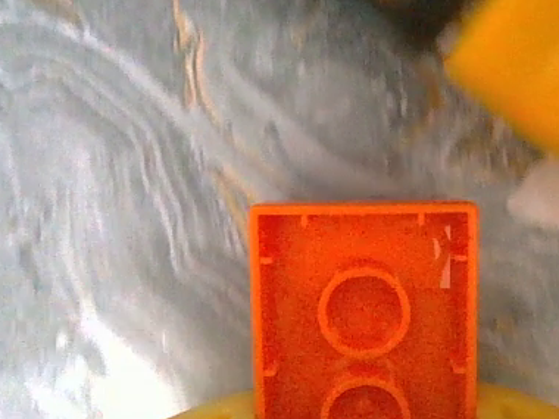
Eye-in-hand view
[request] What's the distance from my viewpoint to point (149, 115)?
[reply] Approximately 9.7 cm.
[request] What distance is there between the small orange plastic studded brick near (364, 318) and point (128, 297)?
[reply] approx 4.2 cm
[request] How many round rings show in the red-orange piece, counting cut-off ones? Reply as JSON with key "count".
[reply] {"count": 2}
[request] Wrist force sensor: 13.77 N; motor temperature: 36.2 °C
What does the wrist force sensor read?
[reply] 13.77 N
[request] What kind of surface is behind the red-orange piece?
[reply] A grey marbled surface
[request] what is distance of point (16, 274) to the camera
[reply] About 10.3 cm.
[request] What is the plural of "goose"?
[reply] Geese
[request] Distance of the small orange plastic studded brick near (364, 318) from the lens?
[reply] About 8.1 cm from the camera.
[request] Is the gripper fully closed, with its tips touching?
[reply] No, its tips are apart
